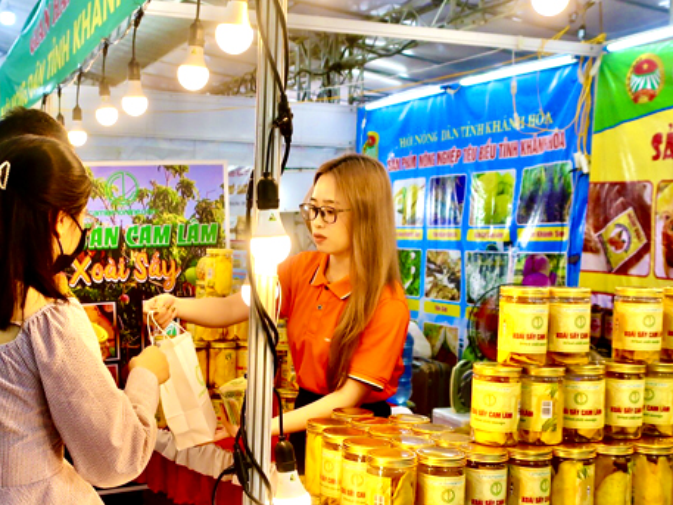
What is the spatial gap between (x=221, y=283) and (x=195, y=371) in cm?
167

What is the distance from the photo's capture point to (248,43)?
3231 millimetres

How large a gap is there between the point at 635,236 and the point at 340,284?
118 inches

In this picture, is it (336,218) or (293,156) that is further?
(293,156)

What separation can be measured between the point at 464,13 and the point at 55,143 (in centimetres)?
694

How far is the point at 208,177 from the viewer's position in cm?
472

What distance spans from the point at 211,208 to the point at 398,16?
15.7 feet

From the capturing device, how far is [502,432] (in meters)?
1.95

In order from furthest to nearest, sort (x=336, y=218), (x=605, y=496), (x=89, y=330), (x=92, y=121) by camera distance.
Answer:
(x=92, y=121), (x=336, y=218), (x=605, y=496), (x=89, y=330)

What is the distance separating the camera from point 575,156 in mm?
5486

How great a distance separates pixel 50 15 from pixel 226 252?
59.8 inches

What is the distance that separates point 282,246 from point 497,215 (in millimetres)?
4932

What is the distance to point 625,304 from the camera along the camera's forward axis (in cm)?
218

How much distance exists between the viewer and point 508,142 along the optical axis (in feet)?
19.9

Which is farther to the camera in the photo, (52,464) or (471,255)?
(471,255)

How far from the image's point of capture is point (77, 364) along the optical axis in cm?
145

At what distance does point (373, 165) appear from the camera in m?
2.59

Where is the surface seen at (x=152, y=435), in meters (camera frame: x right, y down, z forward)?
(-0.39, 0.39, 1.63)

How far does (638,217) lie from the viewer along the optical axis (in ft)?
16.5

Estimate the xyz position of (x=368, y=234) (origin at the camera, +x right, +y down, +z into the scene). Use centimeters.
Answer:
(10, -6, 257)

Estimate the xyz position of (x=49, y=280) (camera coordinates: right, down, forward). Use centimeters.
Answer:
(-56, 5, 150)

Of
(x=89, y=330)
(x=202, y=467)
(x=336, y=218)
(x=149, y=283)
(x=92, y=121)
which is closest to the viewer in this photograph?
(x=89, y=330)

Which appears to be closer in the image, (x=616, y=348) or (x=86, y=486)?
(x=86, y=486)
